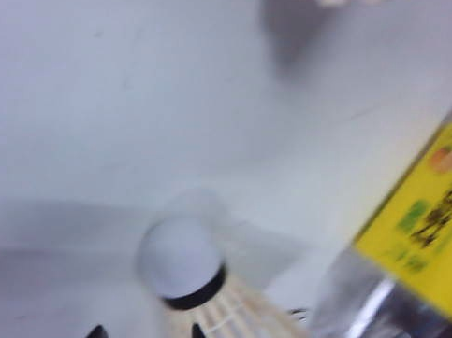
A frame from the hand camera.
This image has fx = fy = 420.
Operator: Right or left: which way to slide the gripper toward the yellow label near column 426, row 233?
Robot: Right.
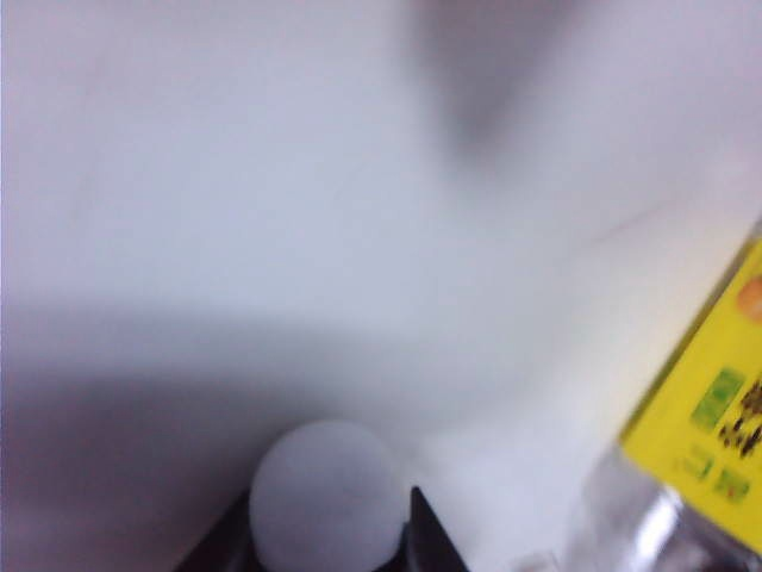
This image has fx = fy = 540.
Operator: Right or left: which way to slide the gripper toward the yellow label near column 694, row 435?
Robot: Right.
